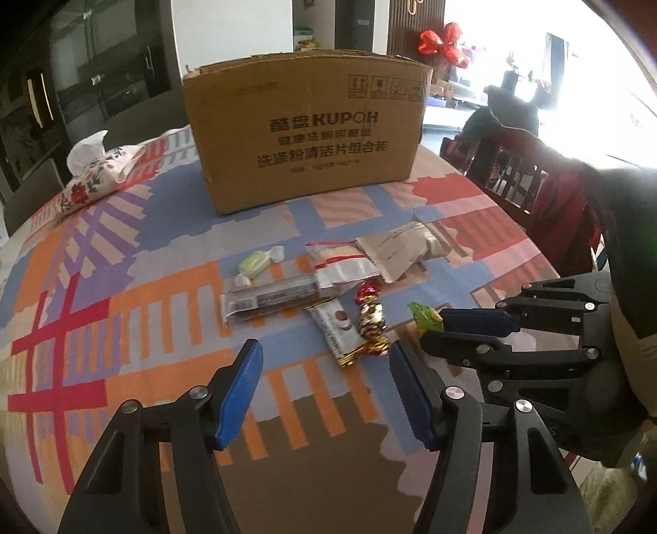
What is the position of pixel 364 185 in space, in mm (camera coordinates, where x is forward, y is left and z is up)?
(278, -46, 109)

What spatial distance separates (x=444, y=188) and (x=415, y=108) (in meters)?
0.12

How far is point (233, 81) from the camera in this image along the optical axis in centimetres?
14.0

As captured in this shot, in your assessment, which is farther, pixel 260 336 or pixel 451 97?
pixel 451 97

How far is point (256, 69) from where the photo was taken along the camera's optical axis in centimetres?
13.8

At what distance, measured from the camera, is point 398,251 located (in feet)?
0.63

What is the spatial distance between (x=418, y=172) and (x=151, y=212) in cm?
35.7

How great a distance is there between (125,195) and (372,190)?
379 mm

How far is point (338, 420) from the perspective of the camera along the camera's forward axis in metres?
0.14

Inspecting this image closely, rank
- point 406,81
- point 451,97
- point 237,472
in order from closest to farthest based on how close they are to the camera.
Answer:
1. point 237,472
2. point 406,81
3. point 451,97

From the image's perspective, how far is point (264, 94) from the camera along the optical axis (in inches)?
6.23

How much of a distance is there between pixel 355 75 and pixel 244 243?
0.18 m

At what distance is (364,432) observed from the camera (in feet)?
0.44

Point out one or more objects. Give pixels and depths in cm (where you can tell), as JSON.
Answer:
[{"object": "cardboard box", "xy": [306, 136], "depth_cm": 20.3}, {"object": "floral tissue pouch", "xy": [97, 179]}, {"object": "long dark bar", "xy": [271, 297], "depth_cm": 17.2}]

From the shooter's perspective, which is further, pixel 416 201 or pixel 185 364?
pixel 416 201

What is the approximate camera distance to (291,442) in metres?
0.13

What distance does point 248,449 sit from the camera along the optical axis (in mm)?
125

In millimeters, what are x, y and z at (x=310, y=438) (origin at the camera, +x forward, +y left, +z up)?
(131, 9, -96)
